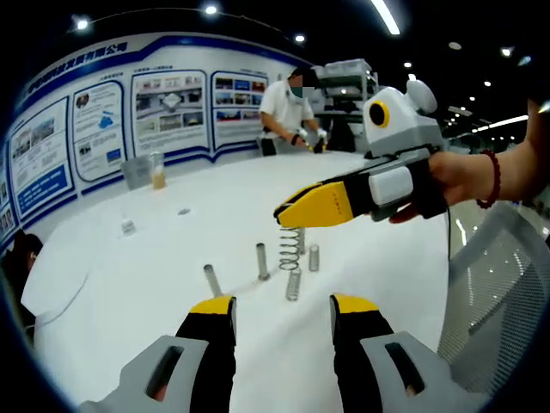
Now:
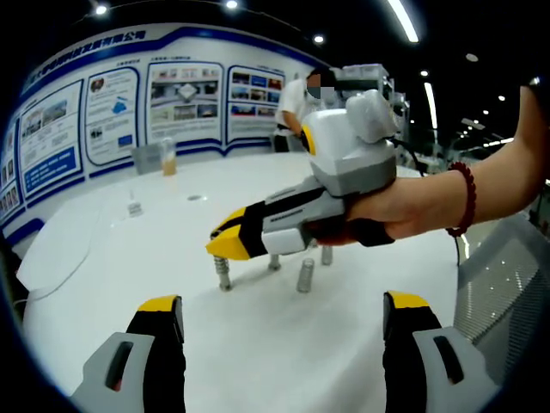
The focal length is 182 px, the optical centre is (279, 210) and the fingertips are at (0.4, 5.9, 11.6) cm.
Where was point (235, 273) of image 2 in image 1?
[227, 285]
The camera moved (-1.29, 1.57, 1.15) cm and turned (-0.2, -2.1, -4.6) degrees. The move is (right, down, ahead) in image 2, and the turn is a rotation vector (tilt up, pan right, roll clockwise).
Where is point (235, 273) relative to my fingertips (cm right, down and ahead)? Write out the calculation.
Match in image 1: (227, 285)
Lens distortion: small
With the camera's turn undone = (227, 285) rotated by (0.2, 2.1, 4.6) degrees = (228, 279)
Shift in x = 228 - 235 = -7 px, too small to triangulate
Estimated depth ≈ 22.8 cm
Right of the camera ≈ -5.8 cm
Down from the camera ≈ 8.3 cm
From the fingertips = (right, down, depth) - fingertips = (-5.8, 8.3, 22.8) - (0.4, 5.9, 11.6) = (-6.2, 2.4, 11.2) cm
Between the fingers? no
